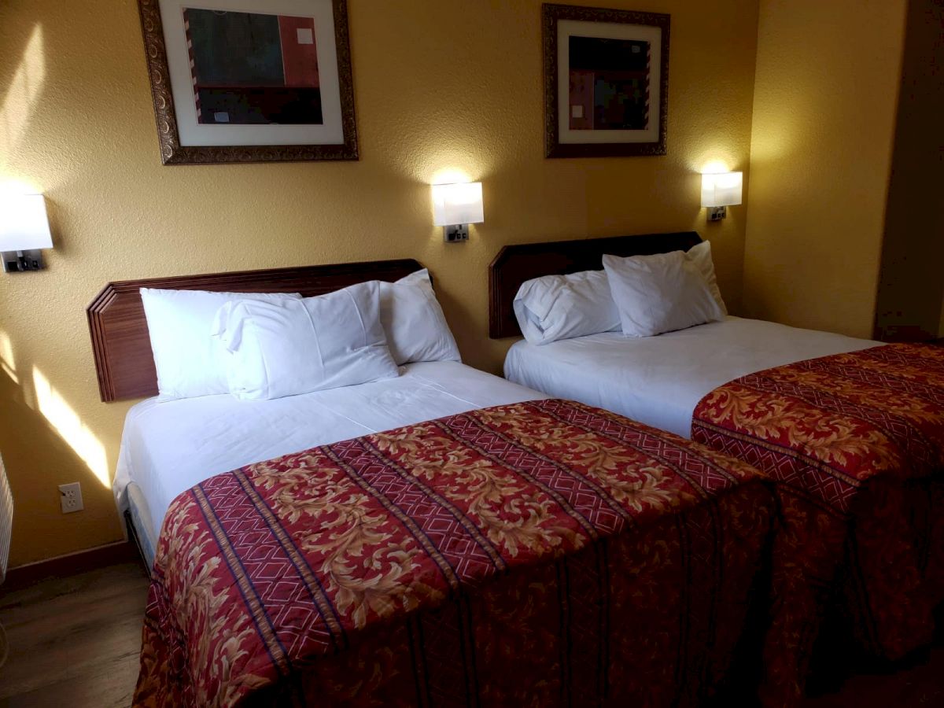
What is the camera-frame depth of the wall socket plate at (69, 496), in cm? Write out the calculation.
Opposite edges: (68, 483), (72, 513)
True span across the line of sight ≈ 11.2 cm
Span in pixels = sqrt((72 - 68)^2 + (513 - 483)^2) = 30 px
Focal length ≈ 650 px
Depth = focal length * true span / span in pixels = 650 * 11.2 / 30 = 242.7 cm
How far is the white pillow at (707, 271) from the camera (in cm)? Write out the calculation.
Opposite edges: (705, 240), (724, 315)
True span across the line of sight ≈ 41.0 cm
Span in pixels = sqrt((724 - 705)^2 + (315 - 240)^2) = 77 px
Depth = focal length * true span / span in pixels = 650 * 41.0 / 77 = 346.1 cm
